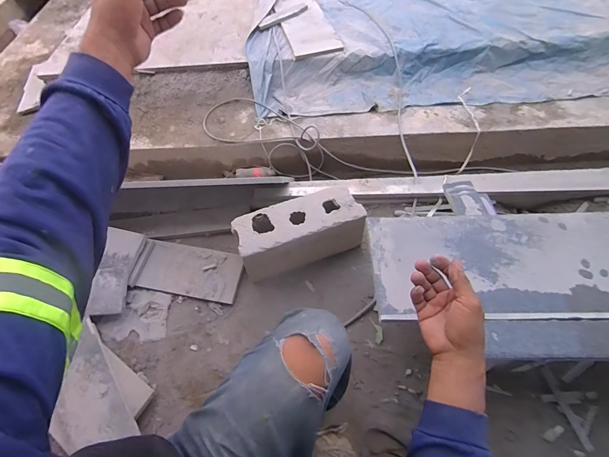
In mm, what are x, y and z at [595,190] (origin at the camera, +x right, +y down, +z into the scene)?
(984, -127, 1083)

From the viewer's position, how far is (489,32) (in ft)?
5.14

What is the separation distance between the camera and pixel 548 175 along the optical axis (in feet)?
3.69

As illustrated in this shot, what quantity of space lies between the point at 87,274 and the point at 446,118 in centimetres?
150.8

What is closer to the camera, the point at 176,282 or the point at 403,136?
the point at 176,282

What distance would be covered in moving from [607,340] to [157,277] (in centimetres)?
115.3

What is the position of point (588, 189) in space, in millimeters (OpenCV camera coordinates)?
(960, -131, 1082)

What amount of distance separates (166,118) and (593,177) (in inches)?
70.99

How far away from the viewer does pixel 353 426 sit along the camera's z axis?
30.16 inches

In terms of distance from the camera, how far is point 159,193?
112.9 cm

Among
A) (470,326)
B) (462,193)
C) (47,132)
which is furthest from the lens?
(462,193)

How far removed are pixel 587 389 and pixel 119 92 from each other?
1167 mm

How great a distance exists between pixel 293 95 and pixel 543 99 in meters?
1.15

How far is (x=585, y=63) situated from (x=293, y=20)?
1.46 meters

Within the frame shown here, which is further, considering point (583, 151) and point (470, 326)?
point (583, 151)

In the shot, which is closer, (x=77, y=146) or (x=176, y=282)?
(x=77, y=146)

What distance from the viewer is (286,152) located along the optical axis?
1.44 metres

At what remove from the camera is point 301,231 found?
0.90m

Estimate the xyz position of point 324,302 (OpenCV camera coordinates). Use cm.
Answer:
(6.0, 23.3, 97.4)

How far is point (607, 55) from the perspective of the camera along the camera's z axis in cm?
151.9

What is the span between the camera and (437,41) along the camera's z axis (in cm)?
157.0

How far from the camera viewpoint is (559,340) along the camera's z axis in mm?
639

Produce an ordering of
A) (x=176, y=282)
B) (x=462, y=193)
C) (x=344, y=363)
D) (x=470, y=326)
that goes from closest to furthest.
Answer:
(x=470, y=326), (x=344, y=363), (x=462, y=193), (x=176, y=282)
